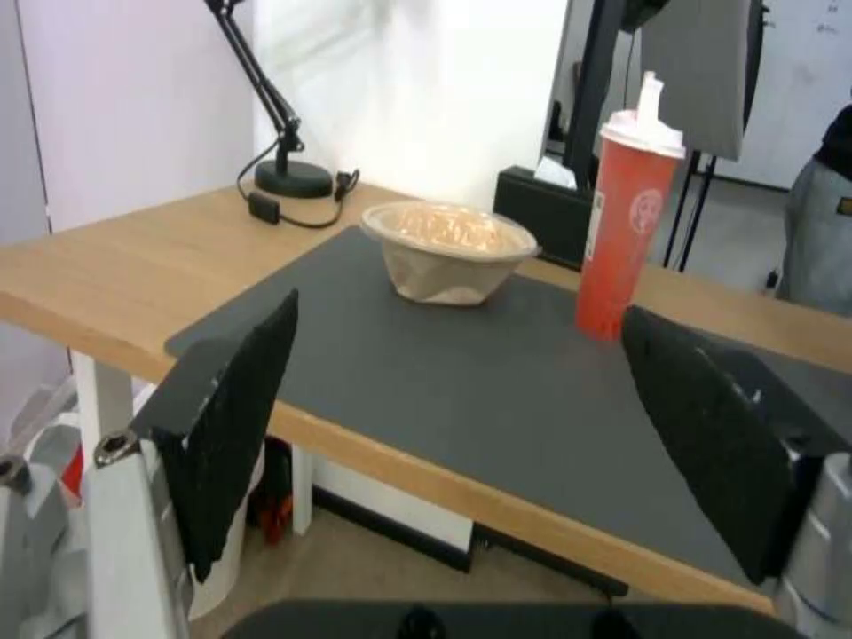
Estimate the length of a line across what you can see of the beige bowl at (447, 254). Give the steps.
True size ~ 12.2 cm
Edge pixels: (441, 302), (454, 205)
Size in pixels = sqrt((454 - 441)**2 + (302 - 205)**2) = 98 px
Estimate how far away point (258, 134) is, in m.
1.053
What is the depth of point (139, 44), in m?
0.880
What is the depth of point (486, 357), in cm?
43.4
